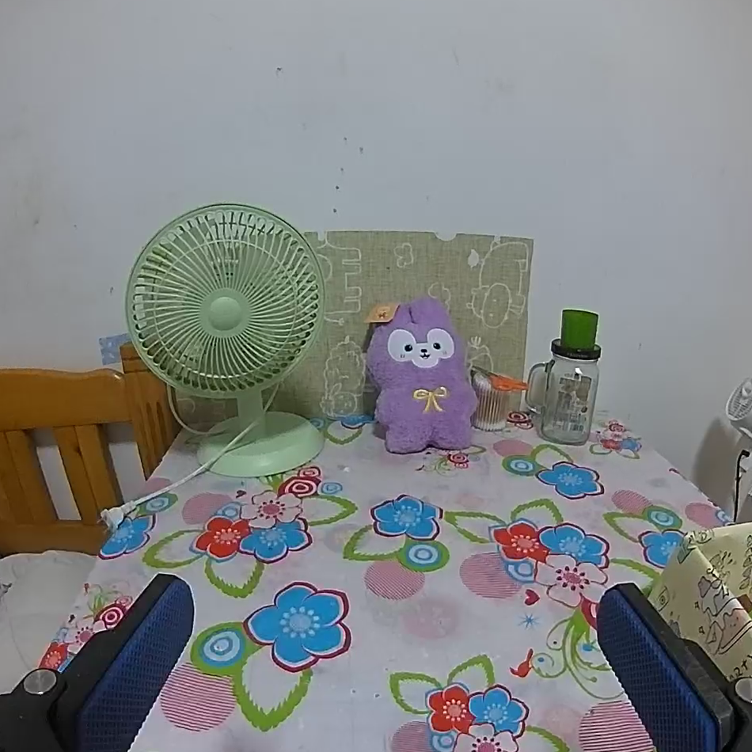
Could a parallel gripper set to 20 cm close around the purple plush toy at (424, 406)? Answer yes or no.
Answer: yes
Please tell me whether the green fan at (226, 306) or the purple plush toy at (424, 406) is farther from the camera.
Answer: purple plush toy
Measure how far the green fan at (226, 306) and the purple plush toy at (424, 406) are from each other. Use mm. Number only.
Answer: 284
